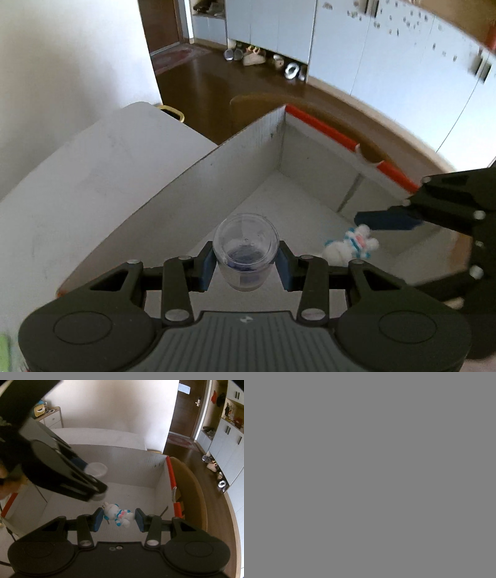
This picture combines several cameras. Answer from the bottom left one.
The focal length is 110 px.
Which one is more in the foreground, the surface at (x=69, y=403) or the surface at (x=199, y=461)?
surface at (x=69, y=403)

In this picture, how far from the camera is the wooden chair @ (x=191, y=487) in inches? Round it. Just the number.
11

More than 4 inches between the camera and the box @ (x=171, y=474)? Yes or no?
Yes.

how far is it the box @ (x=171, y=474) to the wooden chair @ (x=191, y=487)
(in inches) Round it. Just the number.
6

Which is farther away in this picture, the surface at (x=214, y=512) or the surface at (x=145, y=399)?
surface at (x=214, y=512)

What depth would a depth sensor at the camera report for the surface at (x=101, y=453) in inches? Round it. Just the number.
10

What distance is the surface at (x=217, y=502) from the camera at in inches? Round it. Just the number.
42

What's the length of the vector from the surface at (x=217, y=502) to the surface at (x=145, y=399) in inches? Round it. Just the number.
58

